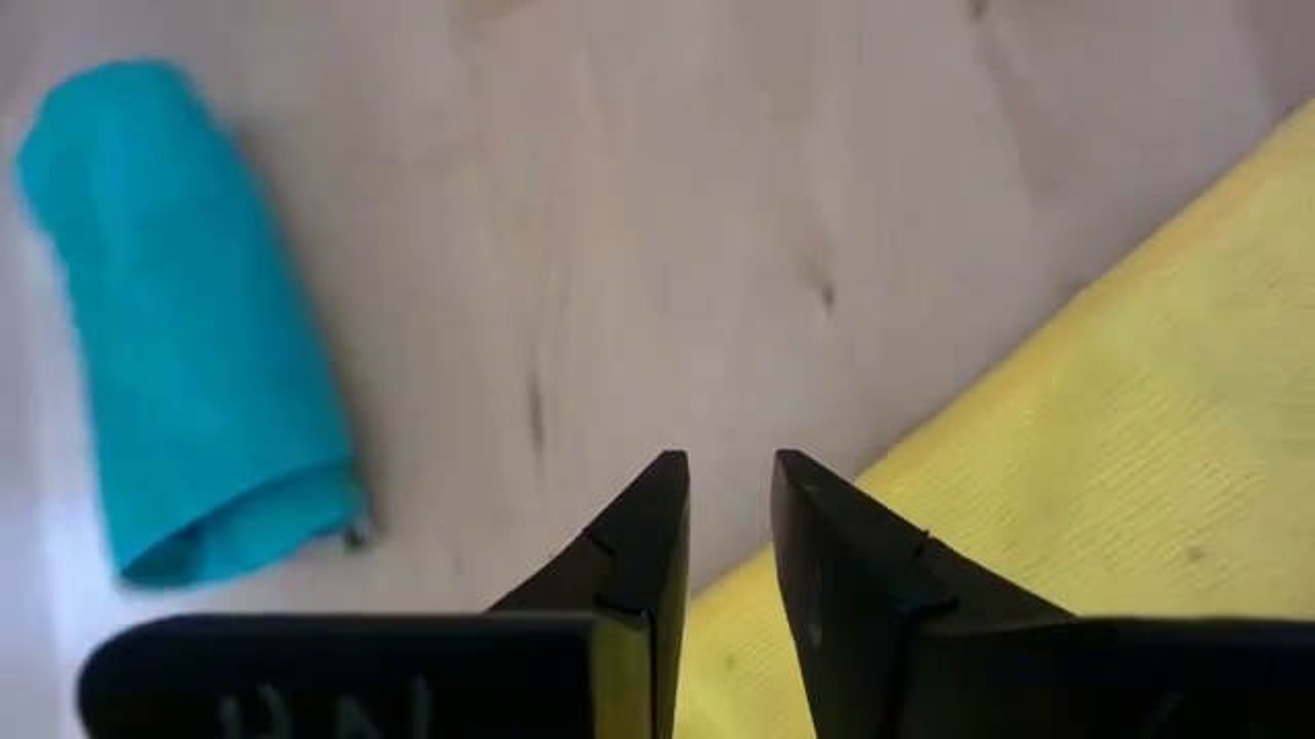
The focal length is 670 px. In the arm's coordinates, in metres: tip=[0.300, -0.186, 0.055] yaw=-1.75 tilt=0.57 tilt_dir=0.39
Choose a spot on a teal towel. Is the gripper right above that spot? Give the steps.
Teal towel: pixel (216, 411)
Spot straight below the gripper: (784, 481)
Error right in the image ~ -0.154 m
Error up in the image ~ 0.019 m
Image right, in the arm's axes = (cos(yaw), sin(yaw)) = (cos(-1.75), sin(-1.75)) = (-0.178, -0.984)
Image up, in the arm's axes = (-sin(yaw), cos(yaw)) = (0.984, -0.178)
Move = error right * image right + error up * image up = -0.154 * (-0.178, -0.984) + 0.019 * (0.984, -0.178) = (0.046, 0.148) m
Target = tip + move = (0.300, -0.186) + (0.046, 0.148) = (0.346, -0.038) m
Length of the move = sqrt(0.046**2 + 0.148**2) = 0.155 m
Lined up (within 0.02 m)? 0.155 >= 0.02, so no
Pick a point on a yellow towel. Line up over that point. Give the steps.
Yellow towel: pixel (1112, 471)
Spot straight below the gripper: (784, 481)
Error right in the image ~ 0.070 m
Error up in the image ~ 0.002 m
Image right, in the arm's axes = (cos(yaw), sin(yaw)) = (cos(-1.75), sin(-1.75)) = (-0.178, -0.984)
Image up, in the arm's axes = (-sin(yaw), cos(yaw)) = (0.984, -0.178)
Move = error right * image right + error up * image up = 0.070 * (-0.178, -0.984) + 0.002 * (0.984, -0.178) = (-0.010, -0.069) m
Target = tip + move = (0.300, -0.186) + (-0.010, -0.069) = (0.290, -0.255) m
Length of the move = sqrt((-0.010)**2 + (-0.069)**2) = 0.070 m
Lined up to begin with (within 0.02 m)? 0.070 >= 0.02, so no
